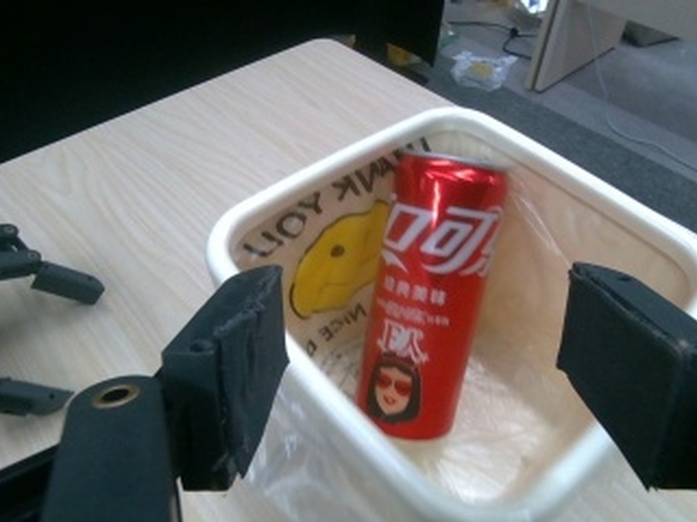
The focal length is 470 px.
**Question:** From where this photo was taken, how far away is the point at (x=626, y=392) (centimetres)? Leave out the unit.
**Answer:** 7.4

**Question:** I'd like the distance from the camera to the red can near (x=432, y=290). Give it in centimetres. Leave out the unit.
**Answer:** 21.9

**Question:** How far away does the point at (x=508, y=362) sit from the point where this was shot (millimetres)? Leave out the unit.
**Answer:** 298

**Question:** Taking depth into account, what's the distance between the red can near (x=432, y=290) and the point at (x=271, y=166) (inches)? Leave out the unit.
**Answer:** 10.6

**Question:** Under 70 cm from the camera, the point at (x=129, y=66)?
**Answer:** Nope

